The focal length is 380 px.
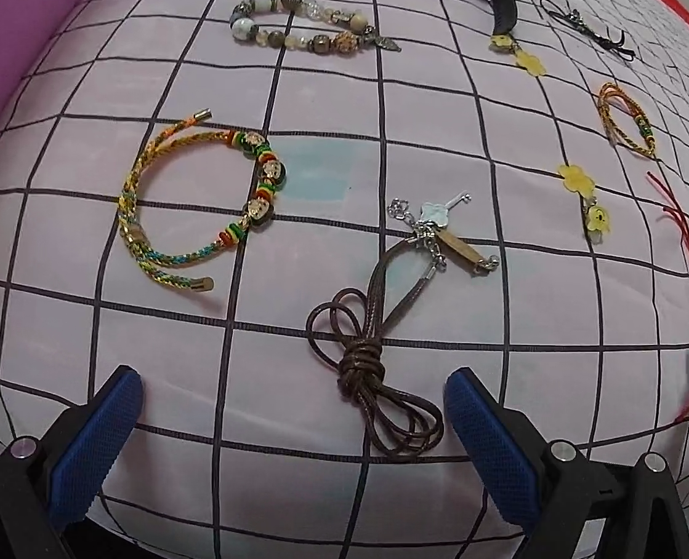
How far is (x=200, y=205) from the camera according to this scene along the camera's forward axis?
0.123 m

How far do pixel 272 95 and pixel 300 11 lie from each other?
0.237 feet

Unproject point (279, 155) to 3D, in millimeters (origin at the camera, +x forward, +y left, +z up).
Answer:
(135, 24, 46)

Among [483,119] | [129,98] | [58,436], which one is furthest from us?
[483,119]

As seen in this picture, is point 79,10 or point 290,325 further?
point 79,10

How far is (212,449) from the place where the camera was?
0.348ft

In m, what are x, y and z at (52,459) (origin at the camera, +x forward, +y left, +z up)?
(0.056, 0.061, -0.040)

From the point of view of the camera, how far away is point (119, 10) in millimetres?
151

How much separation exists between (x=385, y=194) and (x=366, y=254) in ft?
0.083

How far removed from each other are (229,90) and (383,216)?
0.085 meters

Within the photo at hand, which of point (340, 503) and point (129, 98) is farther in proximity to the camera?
point (129, 98)

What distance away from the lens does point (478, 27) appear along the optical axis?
0.191 m

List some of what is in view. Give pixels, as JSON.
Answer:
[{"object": "knotted brown cord necklace", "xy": [361, 367]}, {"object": "multicolored braided bracelet", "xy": [196, 216]}]

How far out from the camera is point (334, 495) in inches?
4.31

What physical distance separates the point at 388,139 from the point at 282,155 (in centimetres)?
4.3

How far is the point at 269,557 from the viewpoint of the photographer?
0.362 feet

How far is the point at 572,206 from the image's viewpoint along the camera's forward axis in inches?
5.69

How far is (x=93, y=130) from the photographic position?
0.123m
